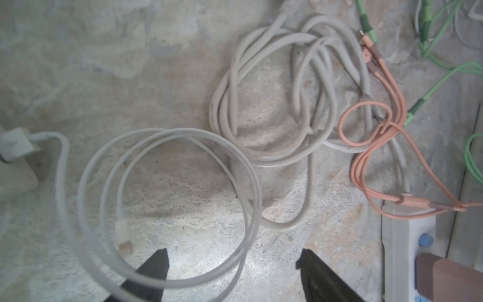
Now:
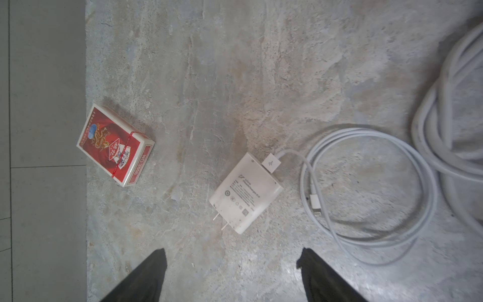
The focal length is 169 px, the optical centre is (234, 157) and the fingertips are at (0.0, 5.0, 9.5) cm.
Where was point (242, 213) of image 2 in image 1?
out of view
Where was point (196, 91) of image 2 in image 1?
out of view
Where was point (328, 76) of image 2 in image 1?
[131, 20]
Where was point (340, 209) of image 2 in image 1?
[133, 194]
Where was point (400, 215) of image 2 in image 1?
[197, 199]
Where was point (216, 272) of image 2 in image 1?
out of view
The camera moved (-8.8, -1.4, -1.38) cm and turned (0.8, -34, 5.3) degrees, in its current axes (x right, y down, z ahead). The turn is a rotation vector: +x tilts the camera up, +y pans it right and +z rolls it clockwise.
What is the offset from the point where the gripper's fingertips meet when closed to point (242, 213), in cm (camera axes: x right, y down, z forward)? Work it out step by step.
Match in image 1: out of view, so can't triangulate
Depth by eye: about 15.5 cm
Right of the camera: about 0.7 cm
Down from the camera: about 4.7 cm
From the fingertips = (right, down, depth) - fingertips = (0.7, 4.7, 15.5) - (0.0, 5.0, 9.5) = (0.7, -0.3, 6.0) cm
Is that point where the fingertips would close? no
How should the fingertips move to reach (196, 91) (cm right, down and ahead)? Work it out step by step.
Match in image 1: out of view, so can't triangulate
Depth by eye: about 19.0 cm
Right of the camera: about -4.4 cm
Down from the camera: about -7.0 cm
From the fingertips = (right, down, depth) - fingertips = (-4.4, -7.0, 19.0) - (0.0, 5.0, 9.5) = (-4.4, -12.0, 9.5) cm
Is that point where the fingertips would close? no
